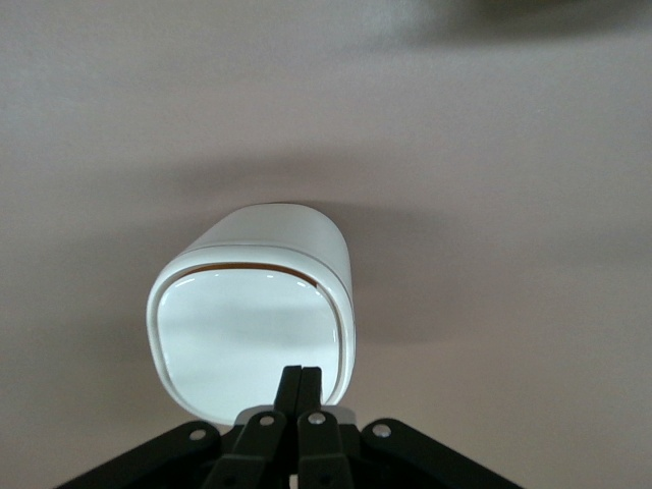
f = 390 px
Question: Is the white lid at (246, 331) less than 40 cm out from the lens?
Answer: yes

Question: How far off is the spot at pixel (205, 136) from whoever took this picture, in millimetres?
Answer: About 333 mm.

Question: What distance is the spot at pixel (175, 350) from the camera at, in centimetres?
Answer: Close to 25 cm.

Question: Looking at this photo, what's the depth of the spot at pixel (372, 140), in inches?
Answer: I'd say 13 in.

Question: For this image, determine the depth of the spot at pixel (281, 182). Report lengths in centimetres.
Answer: It's 34 cm away.

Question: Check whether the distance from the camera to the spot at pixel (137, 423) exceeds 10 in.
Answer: yes

